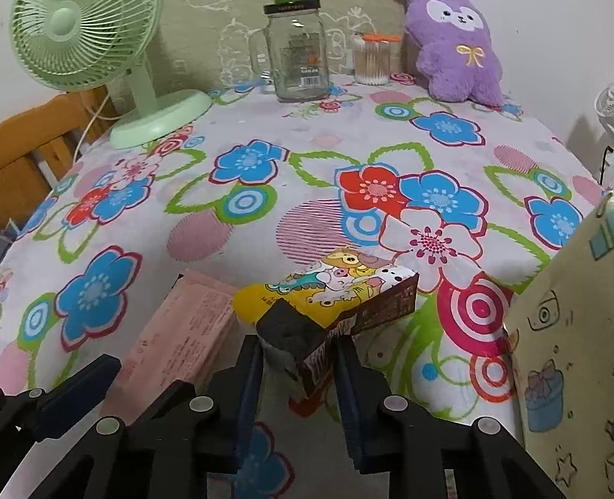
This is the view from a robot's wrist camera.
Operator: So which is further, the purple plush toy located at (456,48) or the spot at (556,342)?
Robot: The purple plush toy located at (456,48) is more distant.
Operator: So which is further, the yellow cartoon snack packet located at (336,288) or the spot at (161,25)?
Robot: The spot at (161,25) is more distant.
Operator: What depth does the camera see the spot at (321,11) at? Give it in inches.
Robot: The depth is 15.5 in.
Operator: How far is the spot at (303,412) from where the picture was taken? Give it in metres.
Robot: Depth: 0.127 m.
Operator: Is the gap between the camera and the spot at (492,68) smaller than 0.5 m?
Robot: Yes
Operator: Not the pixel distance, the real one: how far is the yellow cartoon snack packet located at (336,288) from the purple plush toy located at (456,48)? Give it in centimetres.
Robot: Estimated: 39.6 cm.
